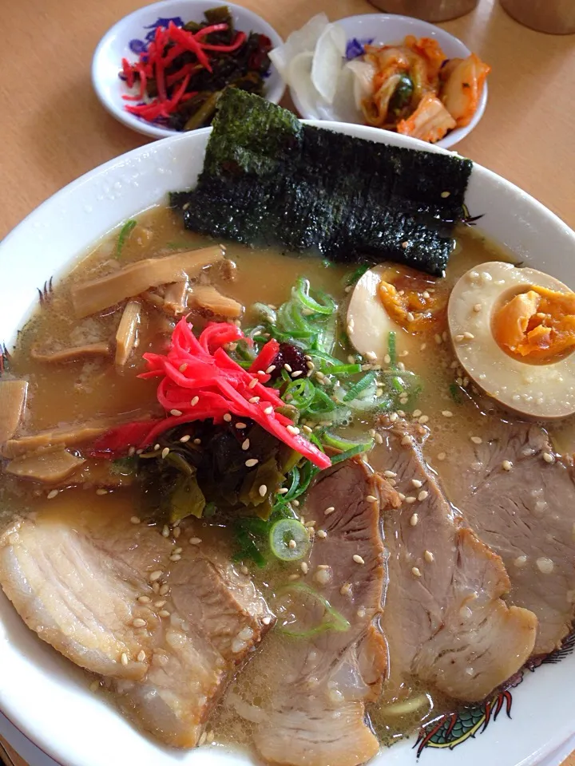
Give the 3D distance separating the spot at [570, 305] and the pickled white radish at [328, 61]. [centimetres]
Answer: It's about 16.4 centimetres.
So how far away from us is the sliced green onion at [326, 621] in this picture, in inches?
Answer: Maybe 9.9 inches.
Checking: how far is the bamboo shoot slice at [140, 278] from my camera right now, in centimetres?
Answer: 29.6 centimetres.
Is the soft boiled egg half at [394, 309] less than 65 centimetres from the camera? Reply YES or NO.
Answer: YES.
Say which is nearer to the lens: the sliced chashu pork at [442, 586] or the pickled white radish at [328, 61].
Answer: That's the sliced chashu pork.
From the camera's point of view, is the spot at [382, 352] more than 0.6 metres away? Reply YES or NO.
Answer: NO.
